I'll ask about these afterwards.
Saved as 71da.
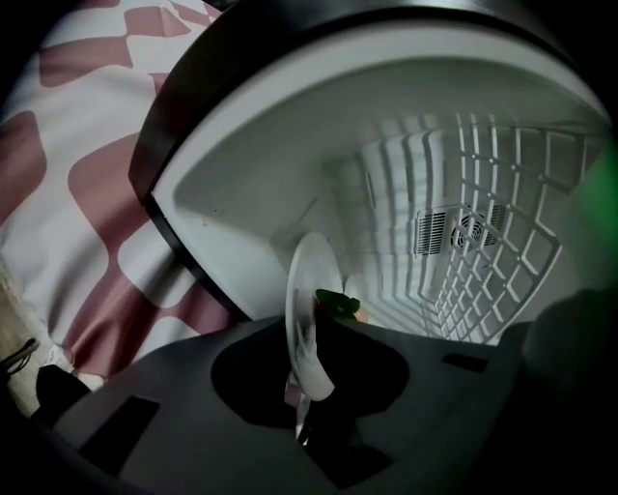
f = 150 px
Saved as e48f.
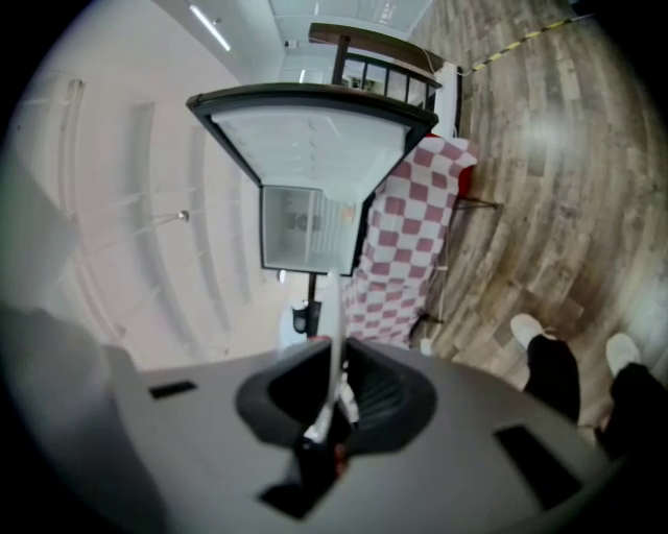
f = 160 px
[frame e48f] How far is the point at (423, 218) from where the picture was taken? Looks like 21.8 inches.
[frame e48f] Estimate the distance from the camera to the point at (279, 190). 28.0 inches or so.
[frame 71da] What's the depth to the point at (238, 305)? About 3.0 inches.
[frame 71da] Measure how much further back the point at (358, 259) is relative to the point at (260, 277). Around 7.5 inches deeper.
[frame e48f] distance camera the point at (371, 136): Roughly 9.6 inches.
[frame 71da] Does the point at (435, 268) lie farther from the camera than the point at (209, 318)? Yes
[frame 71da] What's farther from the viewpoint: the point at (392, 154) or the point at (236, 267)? The point at (392, 154), I'd say.
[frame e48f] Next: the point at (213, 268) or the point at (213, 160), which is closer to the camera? The point at (213, 160) is closer.
